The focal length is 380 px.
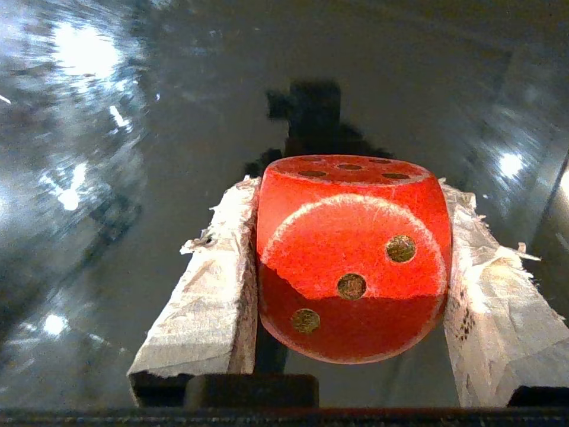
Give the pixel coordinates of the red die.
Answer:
(353, 254)

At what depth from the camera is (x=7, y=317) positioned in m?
0.220

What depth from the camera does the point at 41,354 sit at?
0.223 metres

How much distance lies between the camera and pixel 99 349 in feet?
0.702

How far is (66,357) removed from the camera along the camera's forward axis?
8.65 inches

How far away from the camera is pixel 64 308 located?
8.28 inches

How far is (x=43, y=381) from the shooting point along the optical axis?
0.224 metres
